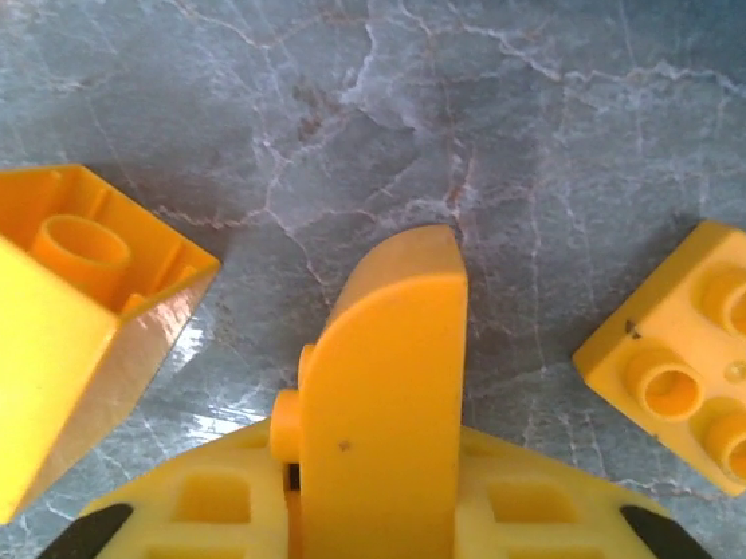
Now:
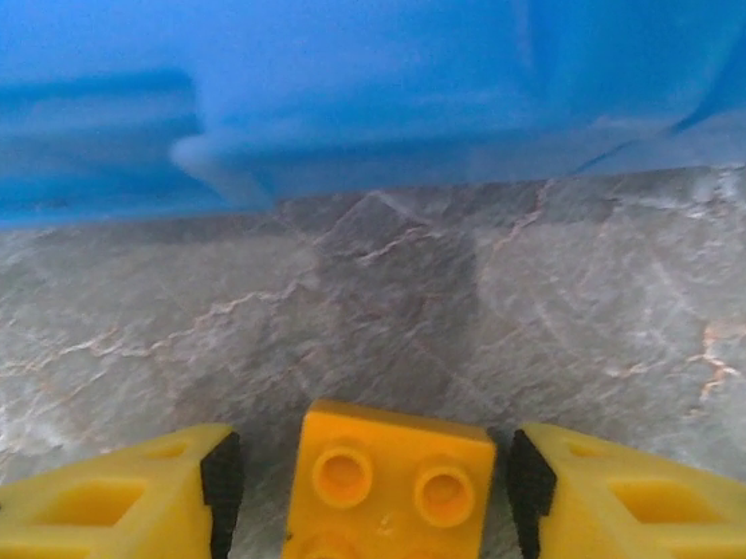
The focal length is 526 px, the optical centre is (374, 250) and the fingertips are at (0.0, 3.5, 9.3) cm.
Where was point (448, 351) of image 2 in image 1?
out of view
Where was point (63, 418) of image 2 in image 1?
[429, 102]
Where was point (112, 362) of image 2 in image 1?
[513, 68]
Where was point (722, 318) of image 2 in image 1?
out of view
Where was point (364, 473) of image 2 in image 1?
out of view
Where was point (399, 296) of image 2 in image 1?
out of view
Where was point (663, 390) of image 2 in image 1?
out of view
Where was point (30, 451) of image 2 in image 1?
[379, 118]
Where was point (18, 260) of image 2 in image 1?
out of view
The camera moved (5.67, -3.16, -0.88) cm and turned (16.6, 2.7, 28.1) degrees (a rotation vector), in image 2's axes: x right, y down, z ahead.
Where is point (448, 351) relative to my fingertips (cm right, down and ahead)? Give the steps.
In image 1: out of view, so can't triangulate
Depth ≈ 9.4 cm
Right of the camera = (x - centre x) × depth / focal length = (448 - 374) × 9.4 / 526 = 1.3 cm
Down from the camera = (y - centre y) × depth / focal length = (351 - 250) × 9.4 / 526 = 1.8 cm
Offset = (right, down, depth) - fingertips = (1.3, 1.8, 9.4) - (0.0, 3.5, 9.3) = (1.3, -1.7, 0.1) cm
Between the fingers? maybe
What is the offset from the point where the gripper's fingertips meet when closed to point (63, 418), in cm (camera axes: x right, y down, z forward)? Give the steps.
In image 1: (429, 102)
Lens distortion: small
With the camera's turn undone = (429, 102) rotated by (-16.6, -2.7, -28.1) degrees = (366, 250)
Shift in x = 366 - 63 = 303 px
Pixels from centre = 366 - 374 = -8 px
Depth = (focal length × move right - pixels from centre × move ahead) / shift = (526 × 5.67 - (-8) × (-0.88)) / 303 = (2982.42 - 7.04) / 303 = 2975.38 / 303 = 9.8 cm
Right of the camera = (x - centre x) × depth / focal length = (63 - 374) × 9.8 / 526 = -5.8 cm
Down from the camera = (y - centre y) × depth / focal length = (418 - 250) × 9.8 / 526 = 3.1 cm
Offset = (right, down, depth) - fingertips = (-5.8, 3.1, 9.8) - (0.0, 3.5, 9.3) = (-5.8, -0.4, 0.5) cm
Between the fingers? no
